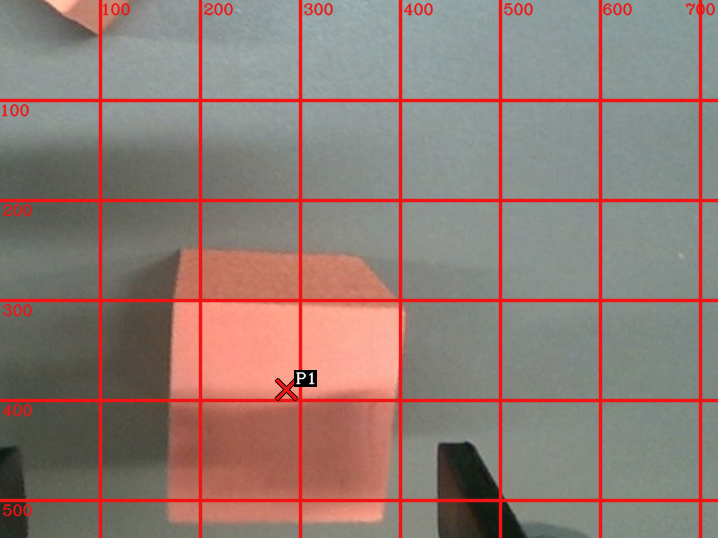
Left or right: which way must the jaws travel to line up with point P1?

right

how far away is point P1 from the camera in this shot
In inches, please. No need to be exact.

7

